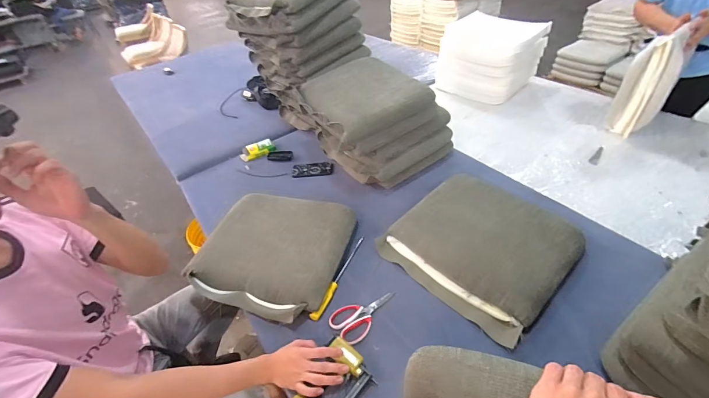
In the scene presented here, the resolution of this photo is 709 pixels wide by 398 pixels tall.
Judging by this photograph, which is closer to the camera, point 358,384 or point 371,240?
point 358,384

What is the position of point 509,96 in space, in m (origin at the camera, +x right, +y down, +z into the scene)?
(0.974, -0.648, 2.071)

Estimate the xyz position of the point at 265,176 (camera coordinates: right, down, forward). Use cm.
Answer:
(-38.2, -9.6, 141.7)

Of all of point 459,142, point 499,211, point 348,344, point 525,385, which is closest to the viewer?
point 525,385

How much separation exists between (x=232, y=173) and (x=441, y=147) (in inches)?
35.49

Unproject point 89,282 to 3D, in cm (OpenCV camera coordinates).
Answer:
(-58.0, 18.4, 72.2)

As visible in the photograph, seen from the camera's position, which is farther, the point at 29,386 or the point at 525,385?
the point at 29,386

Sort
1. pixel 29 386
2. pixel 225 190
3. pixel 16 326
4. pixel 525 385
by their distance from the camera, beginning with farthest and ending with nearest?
pixel 225 190
pixel 16 326
pixel 29 386
pixel 525 385

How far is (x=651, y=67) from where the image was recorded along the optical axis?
1.478 m

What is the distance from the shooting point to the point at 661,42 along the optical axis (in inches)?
55.81

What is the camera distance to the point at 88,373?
57.4cm

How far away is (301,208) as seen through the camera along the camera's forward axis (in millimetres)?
1109

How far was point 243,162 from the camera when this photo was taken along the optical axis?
1509mm

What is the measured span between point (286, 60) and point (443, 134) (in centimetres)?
71.9

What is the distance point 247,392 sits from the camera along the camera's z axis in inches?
34.56

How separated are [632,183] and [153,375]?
1.826 meters

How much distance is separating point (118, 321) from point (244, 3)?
1265 millimetres

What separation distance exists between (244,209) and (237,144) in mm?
627

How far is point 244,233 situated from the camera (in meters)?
1.078

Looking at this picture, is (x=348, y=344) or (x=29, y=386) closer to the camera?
(x=29, y=386)

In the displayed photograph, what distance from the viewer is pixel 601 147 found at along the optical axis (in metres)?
1.635

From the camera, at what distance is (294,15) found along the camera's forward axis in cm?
125.0

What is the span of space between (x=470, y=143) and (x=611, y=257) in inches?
38.20
